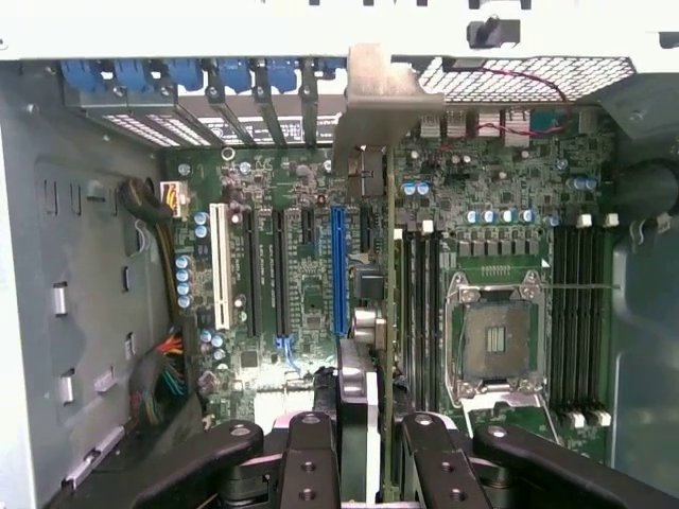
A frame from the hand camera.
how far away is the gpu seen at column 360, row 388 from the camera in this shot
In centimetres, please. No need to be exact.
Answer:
12 cm
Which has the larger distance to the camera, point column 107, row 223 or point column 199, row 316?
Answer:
Point column 199, row 316
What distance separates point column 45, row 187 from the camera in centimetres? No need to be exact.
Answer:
17 cm
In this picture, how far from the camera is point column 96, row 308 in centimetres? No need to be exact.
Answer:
20 cm
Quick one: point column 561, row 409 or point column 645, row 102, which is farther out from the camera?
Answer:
Point column 561, row 409
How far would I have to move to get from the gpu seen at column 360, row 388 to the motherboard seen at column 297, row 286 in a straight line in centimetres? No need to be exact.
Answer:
18 cm
